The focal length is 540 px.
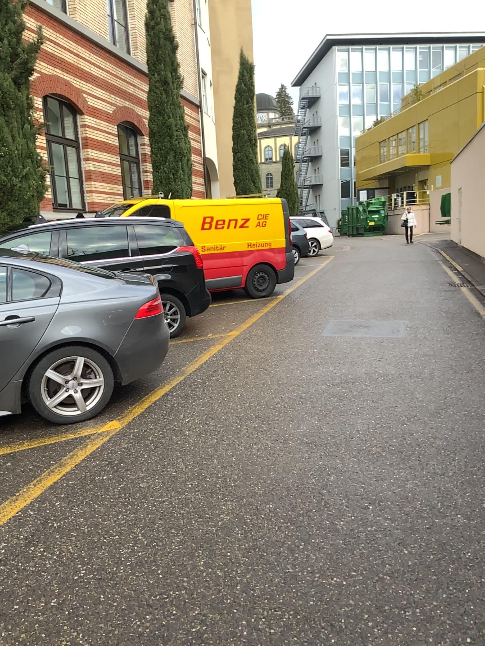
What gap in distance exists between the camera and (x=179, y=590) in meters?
2.28

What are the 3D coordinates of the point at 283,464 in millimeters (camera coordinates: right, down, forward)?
(260, 931, 3363)

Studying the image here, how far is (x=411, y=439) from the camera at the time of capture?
11.9 feet

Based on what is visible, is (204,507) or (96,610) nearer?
(96,610)

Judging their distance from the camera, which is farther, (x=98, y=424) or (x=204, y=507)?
(x=98, y=424)

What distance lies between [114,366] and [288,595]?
8.56 feet

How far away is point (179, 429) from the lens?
3967mm

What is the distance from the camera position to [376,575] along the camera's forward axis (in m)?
2.31

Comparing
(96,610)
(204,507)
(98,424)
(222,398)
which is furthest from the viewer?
(222,398)

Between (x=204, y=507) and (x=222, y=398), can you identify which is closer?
(x=204, y=507)

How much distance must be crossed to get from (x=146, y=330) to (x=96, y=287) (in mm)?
646

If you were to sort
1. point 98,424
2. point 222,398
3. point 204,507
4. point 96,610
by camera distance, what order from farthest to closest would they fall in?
1. point 222,398
2. point 98,424
3. point 204,507
4. point 96,610

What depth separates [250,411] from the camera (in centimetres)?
429

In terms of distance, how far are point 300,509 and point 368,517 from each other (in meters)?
0.35

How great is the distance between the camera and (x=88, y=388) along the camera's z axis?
4227mm

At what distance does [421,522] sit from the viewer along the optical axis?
8.76ft

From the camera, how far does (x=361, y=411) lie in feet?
13.8

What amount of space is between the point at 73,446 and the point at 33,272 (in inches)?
67.1

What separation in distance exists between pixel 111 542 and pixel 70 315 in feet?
6.56

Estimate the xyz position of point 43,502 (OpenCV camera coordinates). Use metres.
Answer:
(-1.12, 1.05, 3.02)

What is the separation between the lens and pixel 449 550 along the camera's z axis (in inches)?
96.4

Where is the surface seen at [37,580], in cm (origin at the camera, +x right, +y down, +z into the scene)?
(-90, 117, 236)

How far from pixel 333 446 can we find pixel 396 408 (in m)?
0.85
